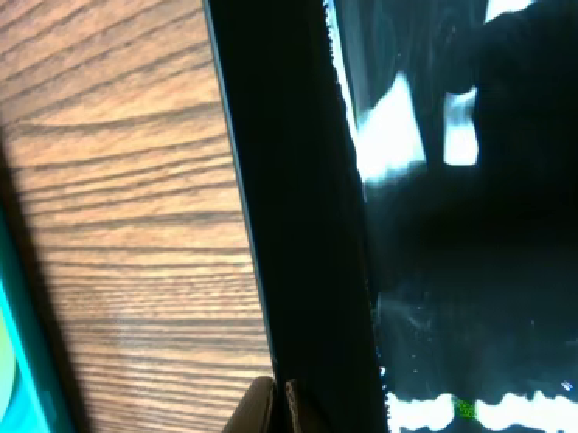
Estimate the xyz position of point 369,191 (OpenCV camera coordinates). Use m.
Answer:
(0.020, -0.006, 0.125)

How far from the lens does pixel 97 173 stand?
0.531 feet

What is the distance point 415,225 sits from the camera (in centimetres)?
12.3

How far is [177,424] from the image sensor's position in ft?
0.58

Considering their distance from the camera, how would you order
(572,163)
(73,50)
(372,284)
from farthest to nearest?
(73,50) > (372,284) > (572,163)

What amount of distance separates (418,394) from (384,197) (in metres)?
0.05

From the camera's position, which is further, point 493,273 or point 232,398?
point 232,398

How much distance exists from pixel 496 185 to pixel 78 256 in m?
0.14

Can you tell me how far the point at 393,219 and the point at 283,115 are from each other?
0.121ft

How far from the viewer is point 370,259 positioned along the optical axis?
13.0 cm

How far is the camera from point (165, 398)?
17.6 centimetres

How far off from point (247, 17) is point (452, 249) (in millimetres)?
73

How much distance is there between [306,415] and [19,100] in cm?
14.9

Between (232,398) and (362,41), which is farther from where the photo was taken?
(232,398)

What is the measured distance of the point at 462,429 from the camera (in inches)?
5.15

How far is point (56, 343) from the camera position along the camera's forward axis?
19.3 cm

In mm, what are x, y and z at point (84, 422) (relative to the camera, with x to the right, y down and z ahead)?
(-82, 83, 200)

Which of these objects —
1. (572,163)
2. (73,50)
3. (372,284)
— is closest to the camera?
(572,163)

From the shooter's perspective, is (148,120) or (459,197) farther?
(148,120)

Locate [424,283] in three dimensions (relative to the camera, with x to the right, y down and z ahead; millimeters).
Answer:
(34, 17, 125)

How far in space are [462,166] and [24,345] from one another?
15.7 cm

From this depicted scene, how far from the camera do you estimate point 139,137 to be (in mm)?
151

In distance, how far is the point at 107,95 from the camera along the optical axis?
15.2 centimetres
